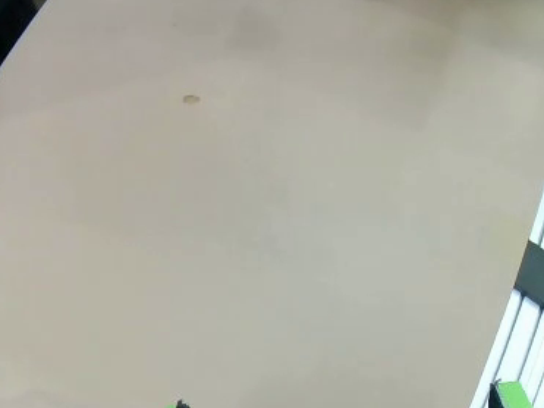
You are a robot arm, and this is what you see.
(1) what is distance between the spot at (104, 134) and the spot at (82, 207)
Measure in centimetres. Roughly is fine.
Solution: Around 8 centimetres
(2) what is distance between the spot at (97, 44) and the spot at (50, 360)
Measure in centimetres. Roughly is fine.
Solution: Around 33 centimetres
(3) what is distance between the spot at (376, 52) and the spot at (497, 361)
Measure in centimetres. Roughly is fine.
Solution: Around 38 centimetres
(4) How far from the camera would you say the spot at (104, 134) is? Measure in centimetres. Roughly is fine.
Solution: Around 52 centimetres
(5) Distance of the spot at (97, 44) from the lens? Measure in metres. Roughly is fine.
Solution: Around 0.55 metres
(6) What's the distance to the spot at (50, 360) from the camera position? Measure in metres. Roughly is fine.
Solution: Around 0.45 metres
